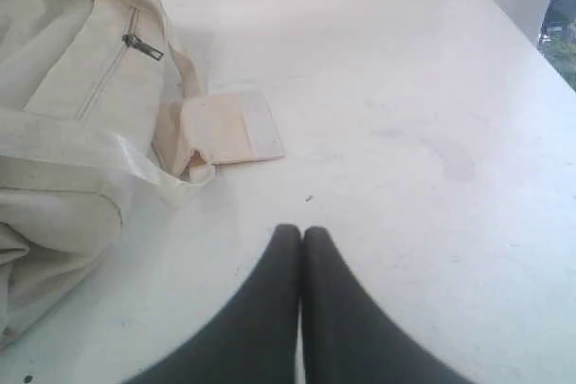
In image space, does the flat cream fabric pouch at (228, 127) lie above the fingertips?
Yes.
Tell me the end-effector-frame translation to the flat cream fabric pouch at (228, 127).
Go 63 millimetres left, 65 millimetres down and 299 millimetres forward.
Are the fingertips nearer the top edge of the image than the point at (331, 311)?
Yes.
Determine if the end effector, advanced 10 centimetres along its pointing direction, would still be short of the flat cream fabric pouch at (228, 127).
yes
